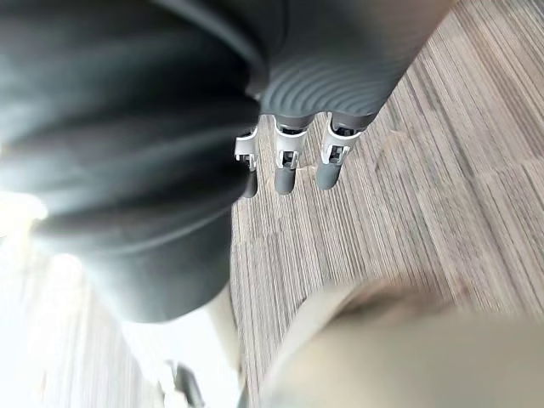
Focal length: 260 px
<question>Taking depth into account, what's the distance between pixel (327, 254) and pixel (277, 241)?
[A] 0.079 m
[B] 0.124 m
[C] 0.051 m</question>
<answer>B</answer>
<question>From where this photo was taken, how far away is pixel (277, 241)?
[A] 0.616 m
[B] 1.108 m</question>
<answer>A</answer>
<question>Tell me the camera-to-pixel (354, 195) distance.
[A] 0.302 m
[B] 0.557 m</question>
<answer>B</answer>
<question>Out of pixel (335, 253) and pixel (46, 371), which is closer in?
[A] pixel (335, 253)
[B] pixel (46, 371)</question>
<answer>A</answer>
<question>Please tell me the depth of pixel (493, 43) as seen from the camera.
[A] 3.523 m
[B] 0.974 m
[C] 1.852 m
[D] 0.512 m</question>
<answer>D</answer>
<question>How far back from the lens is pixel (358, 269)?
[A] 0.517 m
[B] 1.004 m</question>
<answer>A</answer>
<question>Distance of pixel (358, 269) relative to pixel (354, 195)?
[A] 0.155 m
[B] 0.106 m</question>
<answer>A</answer>
